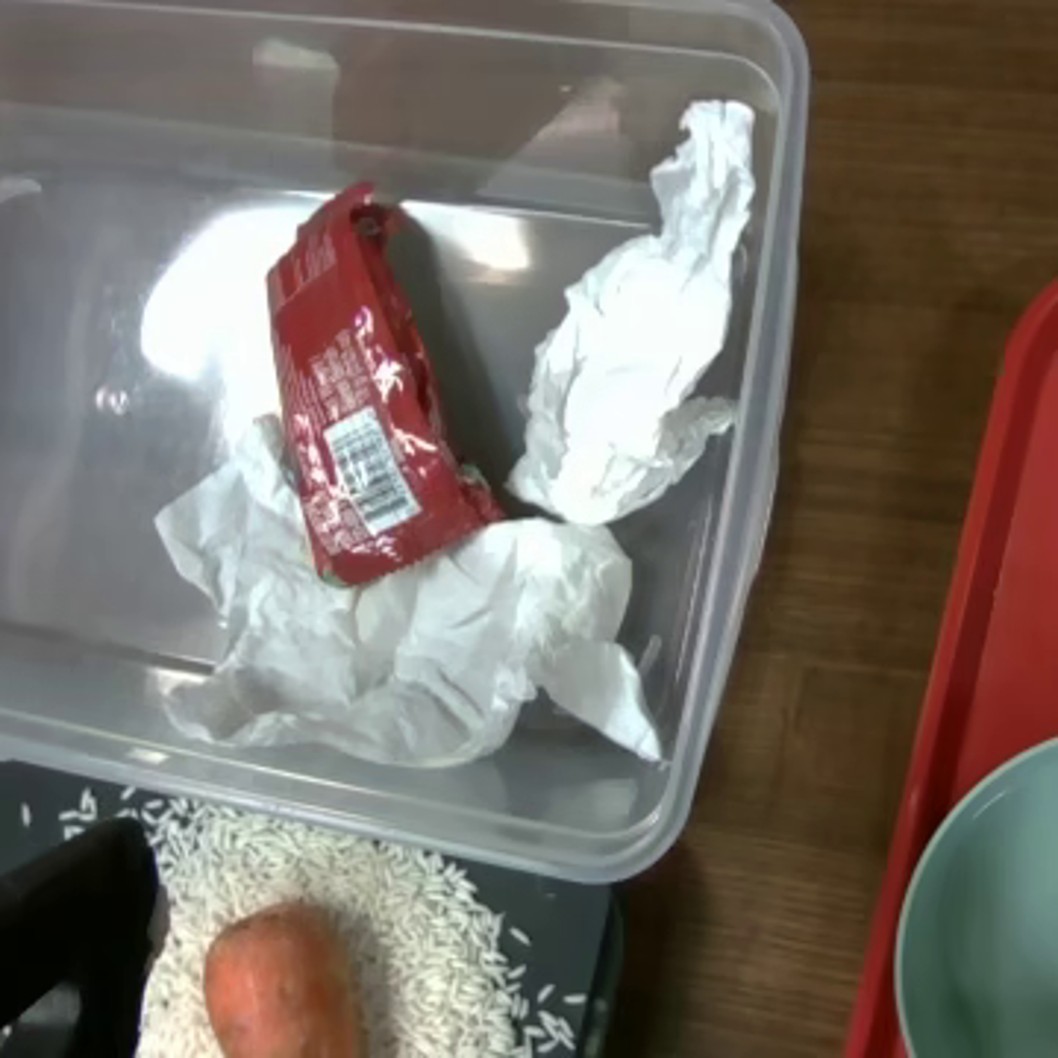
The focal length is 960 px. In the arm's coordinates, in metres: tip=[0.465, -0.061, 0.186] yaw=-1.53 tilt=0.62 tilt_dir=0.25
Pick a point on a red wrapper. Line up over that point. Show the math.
Red wrapper: at (389, 495)
Where the gripper would land: (690, 777)
Error right in the image: about -0.088 m
Error up in the image: about 0.068 m
Image right, in the arm's axes = (cos(yaw), sin(yaw)) = (cos(-1.53), sin(-1.53)) = (0.041, -0.999)
Image up, in the arm's axes = (-sin(yaw), cos(yaw)) = (0.999, 0.041)
Move = error right * image right + error up * image up = -0.088 * (0.041, -0.999) + 0.068 * (0.999, 0.041) = (0.064, 0.091) m
Target = tip + move = (0.465, -0.061) + (0.064, 0.091) = (0.529, 0.030) m
Distance to move = sqrt(0.064^2 + 0.091^2) = 0.111 m
Already lined up (within 0.02 m)? 0.111 >= 0.02, so no
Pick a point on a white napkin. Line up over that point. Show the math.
White napkin: at (612, 427)
Where the gripper would land: (690, 777)
Error right in the image: about -0.026 m
Error up in the image: about 0.084 m
Image right, in the arm's axes = (cos(yaw), sin(yaw)) = (cos(-1.53), sin(-1.53)) = (0.041, -0.999)
Image up, in the arm's axes = (-sin(yaw), cos(yaw)) = (0.999, 0.041)
Move = error right * image right + error up * image up = -0.026 * (0.041, -0.999) + 0.084 * (0.999, 0.041) = (0.083, 0.029) m
Target = tip + move = (0.465, -0.061) + (0.083, 0.029) = (0.548, -0.032) m
Distance to move = sqrt(0.083^2 + 0.029^2) = 0.088 m
Already lined up (within 0.02 m)? 0.088 >= 0.02, so no
